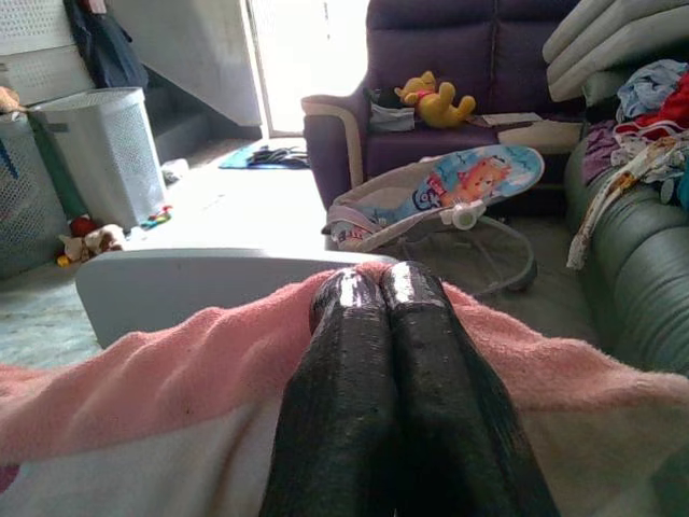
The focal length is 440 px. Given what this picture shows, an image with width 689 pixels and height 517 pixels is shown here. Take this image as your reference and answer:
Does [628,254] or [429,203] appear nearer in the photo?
[628,254]

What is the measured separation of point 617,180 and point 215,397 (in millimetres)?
1156

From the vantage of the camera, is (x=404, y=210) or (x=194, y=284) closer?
(x=194, y=284)

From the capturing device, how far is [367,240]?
128.3cm

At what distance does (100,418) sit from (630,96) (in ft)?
4.678

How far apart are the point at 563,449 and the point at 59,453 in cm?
12.0

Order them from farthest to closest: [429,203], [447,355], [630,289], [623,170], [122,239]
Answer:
1. [122,239]
2. [429,203]
3. [623,170]
4. [630,289]
5. [447,355]

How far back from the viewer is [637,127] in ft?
3.536

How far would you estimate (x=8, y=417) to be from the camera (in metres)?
0.118

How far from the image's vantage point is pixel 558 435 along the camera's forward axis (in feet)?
0.276

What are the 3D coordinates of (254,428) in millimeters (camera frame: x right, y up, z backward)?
(-21, -38, -96)

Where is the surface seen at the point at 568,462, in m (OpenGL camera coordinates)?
(0.041, -0.039, -0.082)

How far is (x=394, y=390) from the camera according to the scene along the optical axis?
6.1cm

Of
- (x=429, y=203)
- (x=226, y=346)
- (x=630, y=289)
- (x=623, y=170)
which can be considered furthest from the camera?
(x=429, y=203)

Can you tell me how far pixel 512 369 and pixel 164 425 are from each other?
3.19 inches

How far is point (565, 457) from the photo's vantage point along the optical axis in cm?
8.3

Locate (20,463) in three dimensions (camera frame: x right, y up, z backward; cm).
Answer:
(-8.6, -5.5, -11.4)

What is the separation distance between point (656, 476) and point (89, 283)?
0.554 meters

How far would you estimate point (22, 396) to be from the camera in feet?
0.414

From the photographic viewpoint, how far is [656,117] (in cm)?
106.3

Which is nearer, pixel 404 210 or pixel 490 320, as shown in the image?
pixel 490 320

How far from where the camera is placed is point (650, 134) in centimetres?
104.0
